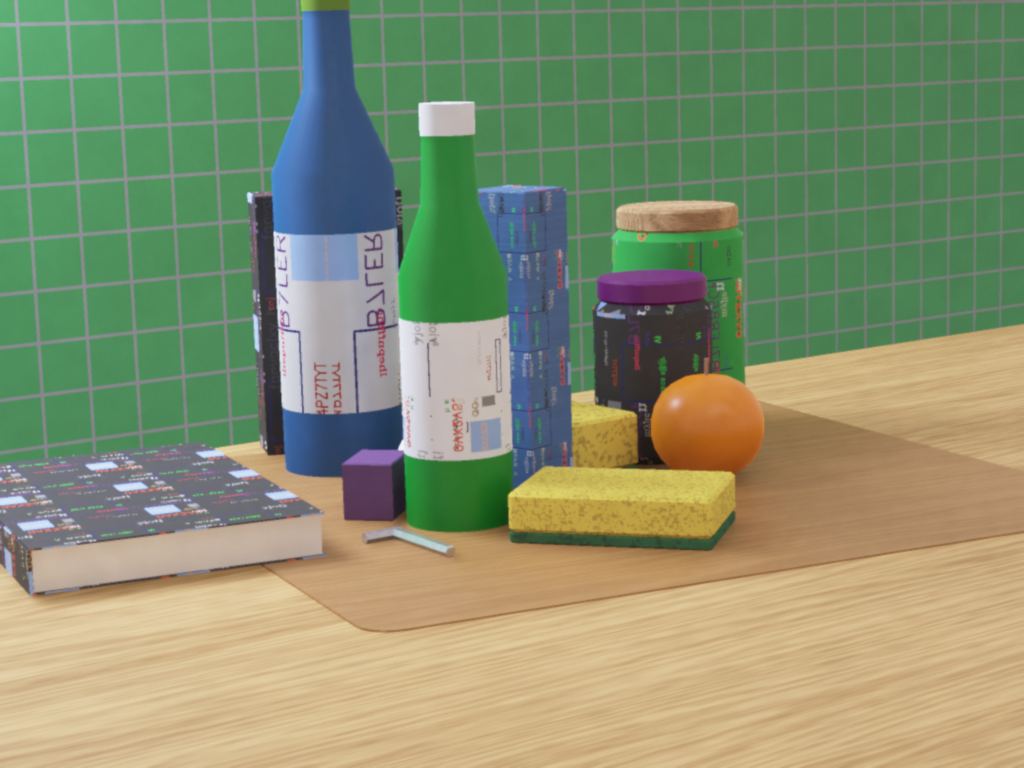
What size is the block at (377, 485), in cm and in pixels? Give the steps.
Physical span ≈ 3.6 cm
Edges: (343, 485), (405, 485)
Span in the image = 405 − 343 = 62 px
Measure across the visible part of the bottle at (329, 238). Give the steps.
Physical span ≈ 7.4 cm
Edges: (275, 241), (396, 235)
Span in the image = √((396 − 275)² + (241 − 235)²) = 121 px
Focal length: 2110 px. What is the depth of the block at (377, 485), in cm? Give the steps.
Depth = focal length × physical span / span in the image = 2110 × 3.6 / 62 = 122.5 cm
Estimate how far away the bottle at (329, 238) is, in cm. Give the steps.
Depth = focal length × physical span / span in the image = 2110 × 7.4 / 121 = 129.0 cm
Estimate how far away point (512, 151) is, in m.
1.96
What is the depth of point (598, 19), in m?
2.00
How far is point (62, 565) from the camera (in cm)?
104.9
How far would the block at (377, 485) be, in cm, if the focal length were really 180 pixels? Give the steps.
Depth = focal length × physical span / span in the image = 180 × 3.6 / 62 = 10.5 cm
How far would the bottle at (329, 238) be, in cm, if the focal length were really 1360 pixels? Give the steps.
Depth = focal length × physical span / span in the image = 1360 × 7.4 / 121 = 83.2 cm
